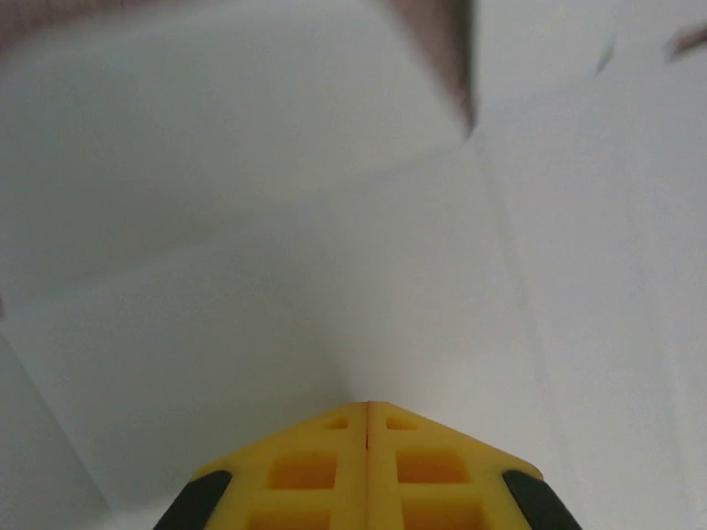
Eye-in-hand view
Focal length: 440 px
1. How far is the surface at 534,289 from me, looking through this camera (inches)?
4.3 inches
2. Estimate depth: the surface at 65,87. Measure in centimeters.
7.6 centimeters
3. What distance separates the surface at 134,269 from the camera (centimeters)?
8.4 centimeters
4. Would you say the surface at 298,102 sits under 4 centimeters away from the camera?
No
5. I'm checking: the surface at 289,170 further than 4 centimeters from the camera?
Yes
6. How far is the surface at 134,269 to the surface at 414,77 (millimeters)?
70 millimeters
